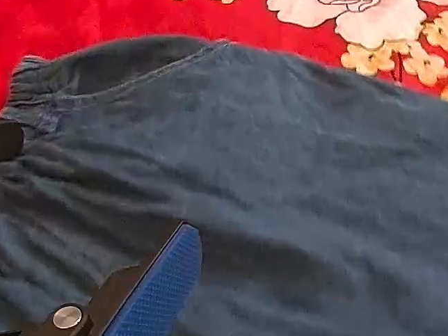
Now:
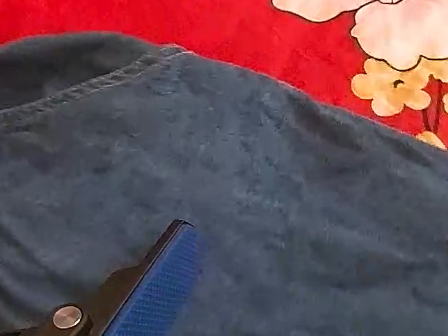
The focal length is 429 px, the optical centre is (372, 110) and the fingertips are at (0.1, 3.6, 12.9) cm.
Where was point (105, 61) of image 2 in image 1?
[172, 53]
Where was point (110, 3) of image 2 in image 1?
[154, 28]
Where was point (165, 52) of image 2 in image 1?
[218, 44]
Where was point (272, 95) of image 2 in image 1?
[294, 63]
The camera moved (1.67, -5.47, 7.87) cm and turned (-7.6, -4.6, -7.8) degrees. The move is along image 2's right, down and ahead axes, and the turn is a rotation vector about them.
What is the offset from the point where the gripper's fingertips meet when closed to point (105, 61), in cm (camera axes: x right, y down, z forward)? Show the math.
In image 1: (172, 53)
Lens distortion: too large to triangulate
Depth by eye ≈ 13.6 cm
Right of the camera ≈ -9.9 cm
Down from the camera ≈ -1.8 cm
From the fingertips = (right, down, depth) - fingertips = (-9.9, -1.8, 13.6) - (0.1, 3.6, 12.9) = (-10.0, -5.4, 0.7) cm
Is that point where the fingertips would close? no
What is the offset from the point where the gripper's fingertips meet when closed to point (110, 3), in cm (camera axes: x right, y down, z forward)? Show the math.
In image 1: (154, 28)
Lens distortion: too large to triangulate
Depth by eye ≈ 17.6 cm
Right of the camera ≈ -12.8 cm
Down from the camera ≈ -5.2 cm
From the fingertips = (right, down, depth) - fingertips = (-12.8, -5.2, 17.6) - (0.1, 3.6, 12.9) = (-12.9, -8.8, 4.7) cm
Is that point where the fingertips would close? no
